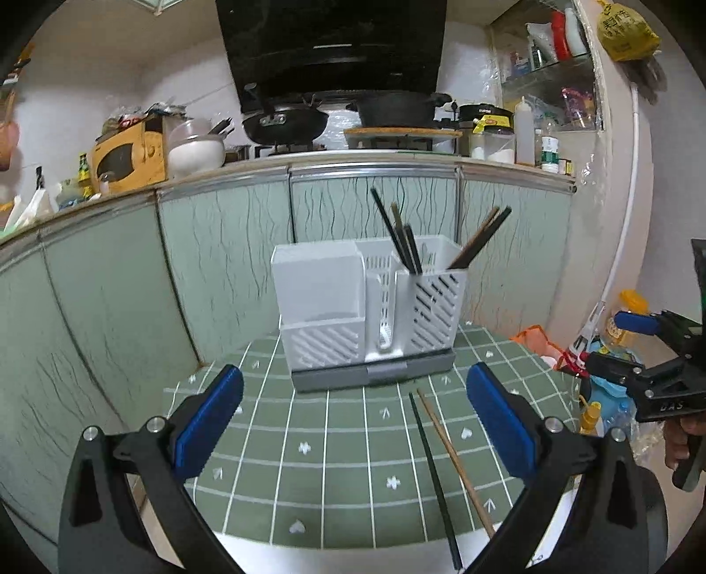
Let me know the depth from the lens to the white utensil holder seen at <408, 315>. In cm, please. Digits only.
33.6
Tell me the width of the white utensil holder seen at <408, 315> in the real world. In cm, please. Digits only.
16.7
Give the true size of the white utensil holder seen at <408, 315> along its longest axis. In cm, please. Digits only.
23.6
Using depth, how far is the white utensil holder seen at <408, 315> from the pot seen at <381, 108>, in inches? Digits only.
30.9
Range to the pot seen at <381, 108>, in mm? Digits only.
767
